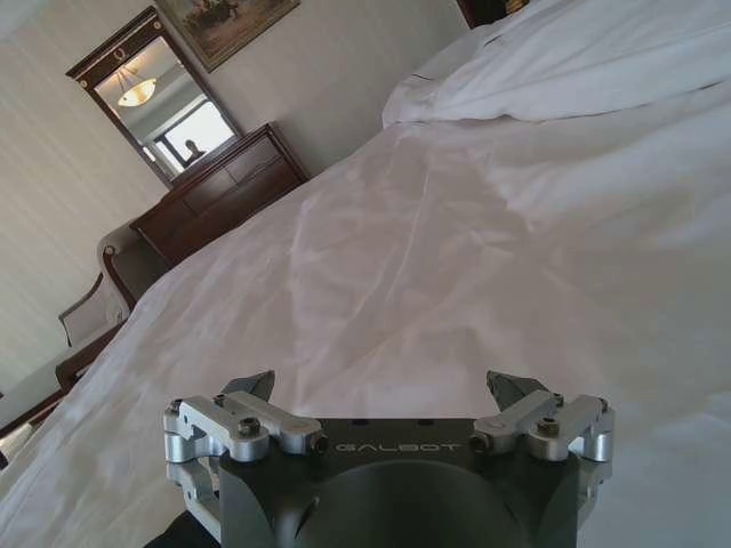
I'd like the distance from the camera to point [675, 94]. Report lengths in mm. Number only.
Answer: 417
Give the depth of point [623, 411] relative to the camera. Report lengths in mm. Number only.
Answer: 204
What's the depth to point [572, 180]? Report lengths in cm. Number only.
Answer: 40.8
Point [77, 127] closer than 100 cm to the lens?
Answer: No.
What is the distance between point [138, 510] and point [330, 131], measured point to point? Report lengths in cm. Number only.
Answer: 328.6
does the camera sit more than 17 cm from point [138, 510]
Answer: Yes.
